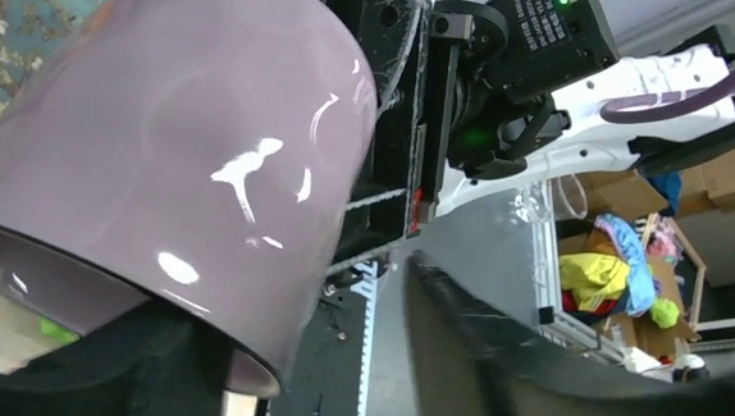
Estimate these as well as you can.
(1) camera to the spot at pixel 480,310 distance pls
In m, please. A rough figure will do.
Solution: 0.10 metres
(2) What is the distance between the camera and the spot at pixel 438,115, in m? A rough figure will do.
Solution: 0.23 metres
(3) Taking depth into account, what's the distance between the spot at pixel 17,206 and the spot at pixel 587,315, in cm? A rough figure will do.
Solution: 287 centimetres
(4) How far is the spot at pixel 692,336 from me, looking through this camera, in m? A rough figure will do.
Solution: 3.07 metres
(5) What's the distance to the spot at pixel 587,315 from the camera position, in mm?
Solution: 2699 millimetres
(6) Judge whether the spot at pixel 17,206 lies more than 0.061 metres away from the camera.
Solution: Yep
